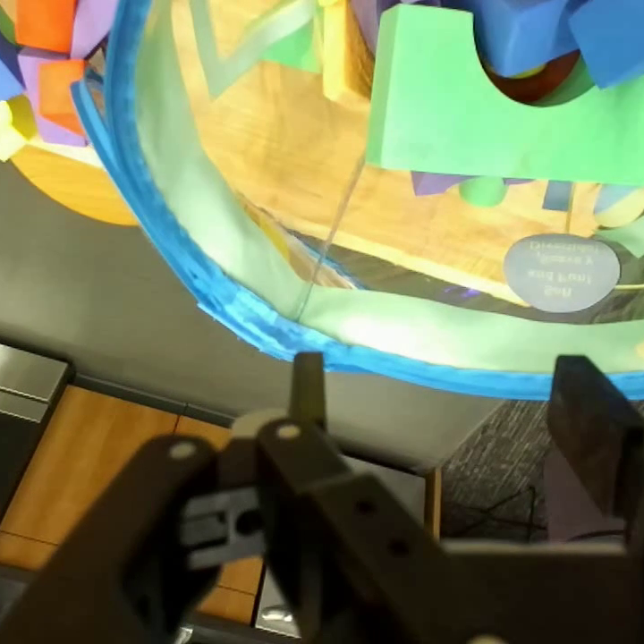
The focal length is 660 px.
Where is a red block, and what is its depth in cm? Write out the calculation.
Pixel: (42, 38)
Edges: (15, 24), (72, 27)
Apparent size = √((72 - 15)² + (27 - 24)²) = 57 px
Real size ≈ 3.6 cm
Distance = focal length × real size / apparent size = 660 × 3.6 / 57 = 41.7 cm
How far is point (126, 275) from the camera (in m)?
2.070
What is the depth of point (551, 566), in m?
0.092
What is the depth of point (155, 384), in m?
2.493
